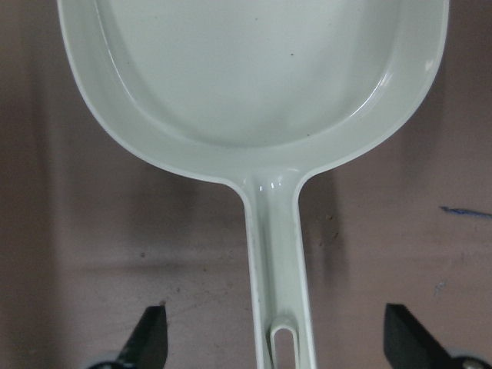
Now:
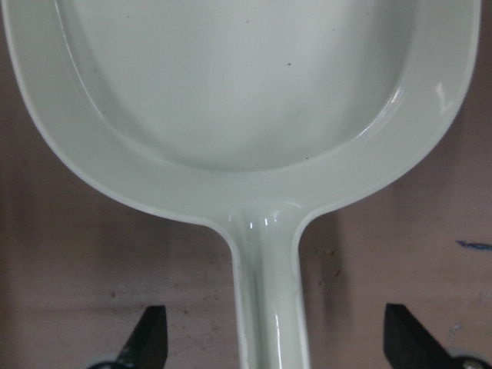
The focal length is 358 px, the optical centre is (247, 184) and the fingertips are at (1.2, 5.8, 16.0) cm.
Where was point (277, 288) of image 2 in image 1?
[281, 237]
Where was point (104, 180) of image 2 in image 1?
[140, 149]
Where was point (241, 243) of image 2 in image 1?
[252, 200]
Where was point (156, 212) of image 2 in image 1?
[183, 173]
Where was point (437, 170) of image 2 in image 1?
[422, 143]
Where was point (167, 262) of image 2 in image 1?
[189, 227]
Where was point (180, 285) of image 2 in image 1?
[200, 247]
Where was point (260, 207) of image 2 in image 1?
[268, 173]
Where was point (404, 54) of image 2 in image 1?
[391, 45]
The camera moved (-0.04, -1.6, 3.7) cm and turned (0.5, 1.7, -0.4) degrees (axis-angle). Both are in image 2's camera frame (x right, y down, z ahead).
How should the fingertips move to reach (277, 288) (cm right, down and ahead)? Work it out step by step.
In image 1: (281, 237)
Lens distortion: small
Corrected for the turn = (281, 237) rotated by (-0.5, -1.7, 0.4) degrees = (270, 240)
Disparity in y = 240 - 288 = -48 px
Pixels from centre = 240 - 184 = 56 px
Depth = (focal length * move down - pixels from centre * move ahead) / disparity = (358 * (-1.6) - 56 * 3.7) / (-48) = (-572.8 - 207.2) / (-48) = -780 / (-48) = 16.2 cm
Right of the camera = (x - centre x) * depth / focal length = (277 - 247) * 16.2 / 358 = 1.4 cm
Down from the camera = (y - centre y) * depth / focal length = (288 - 184) * 16.2 / 358 = 4.7 cm
Offset = (right, down, depth) - fingertips = (1.4, 4.7, 16.2) - (1.2, 5.8, 16.0) = (0.2, -1.1, 0.2) cm
Between the fingers? maybe
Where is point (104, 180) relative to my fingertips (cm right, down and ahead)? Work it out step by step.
In image 1: (140, 149)
Lens distortion: small
Corrected for the turn = (140, 149) rotated by (-0.5, -1.7, 0.4) degrees = (129, 151)
Disparity in y = 151 - 180 = -29 px
Pixels from centre = 151 - 184 = -33 px
Depth = (focal length * move down - pixels from centre * move ahead) / disparity = (358 * (-1.6) - (-33) * 3.7) / (-29) = (-572.8 - (-122.1)) / (-29) = -450.7 / (-29) = 15.5 cm
Right of the camera = (x - centre x) * depth / focal length = (104 - 247) * 15.5 / 358 = -6.2 cm
Down from the camera = (y - centre y) * depth / focal length = (180 - 184) * 15.5 / 358 = -0.2 cm
Offset = (right, down, depth) - fingertips = (-6.2, -0.2, 15.5) - (1.2, 5.8, 16.0) = (-7.4, -6.0, -0.5) cm
Between the fingers? no
